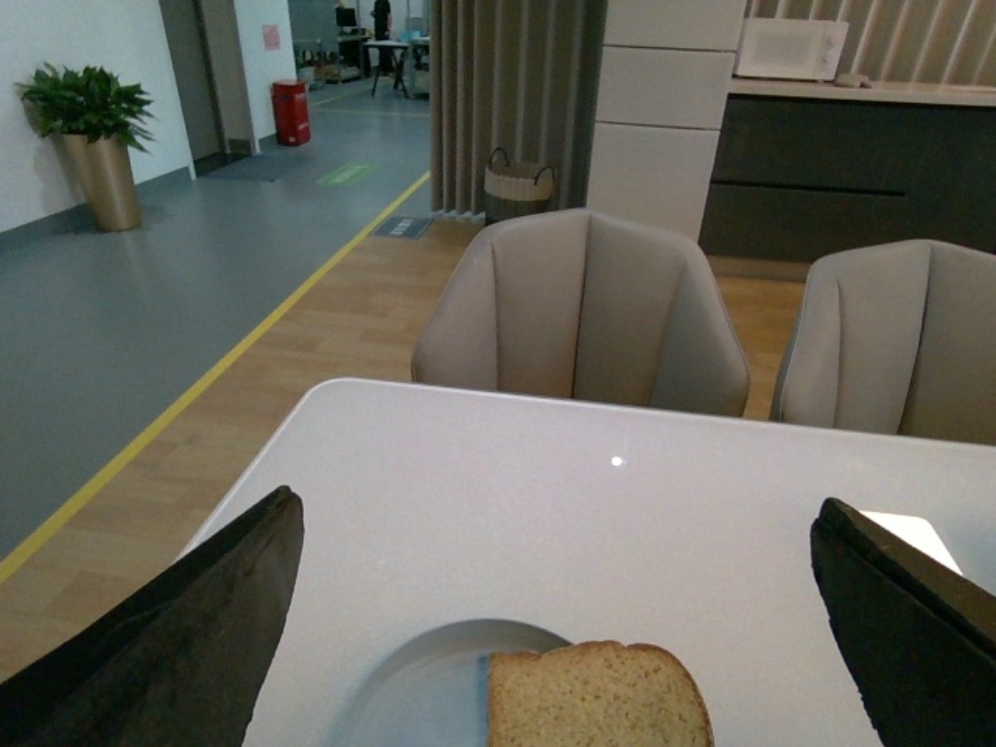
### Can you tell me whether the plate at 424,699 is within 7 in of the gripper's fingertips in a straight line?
No

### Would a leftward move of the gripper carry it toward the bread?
No

